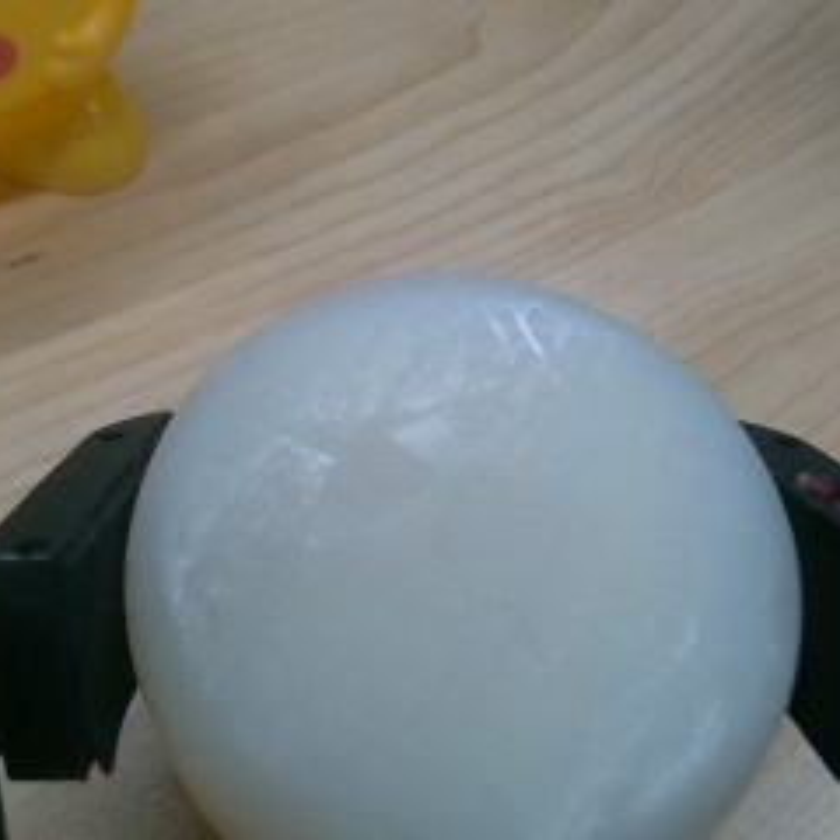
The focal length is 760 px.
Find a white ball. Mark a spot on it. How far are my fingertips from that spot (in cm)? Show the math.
Where the fingertips would meet: pixel (429, 464), depth ~ 11.2 cm
White ball: pixel (467, 572), depth ~ 6.6 cm
Forward = object depth - fingertip depth = 6.6 - 11.2 = -4.6 cm
Right of the fingertips ~ -0.1 cm
Down from the fingertips ~ 0.7 cm
Total distance = sqrt(forward**2 + right**2 + down**2) = sqrt((-4.6)**2 + (-0.1)**2 + 0.7**2) = 4.7 cm
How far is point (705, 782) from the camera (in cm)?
6.1
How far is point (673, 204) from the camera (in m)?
0.17
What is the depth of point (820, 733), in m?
0.07
